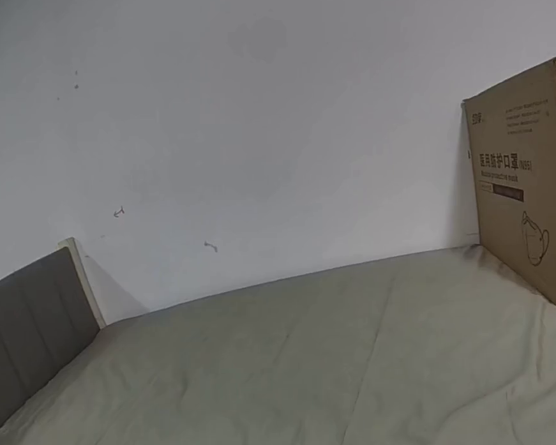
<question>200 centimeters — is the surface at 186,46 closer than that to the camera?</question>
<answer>yes</answer>
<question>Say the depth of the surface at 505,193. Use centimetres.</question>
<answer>83.0 centimeters</answer>
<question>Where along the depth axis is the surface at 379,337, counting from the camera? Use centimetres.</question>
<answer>64.4 centimeters</answer>
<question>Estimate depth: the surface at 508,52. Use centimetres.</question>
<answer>100.0 centimeters</answer>
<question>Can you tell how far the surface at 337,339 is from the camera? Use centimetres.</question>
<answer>68.8 centimeters</answer>
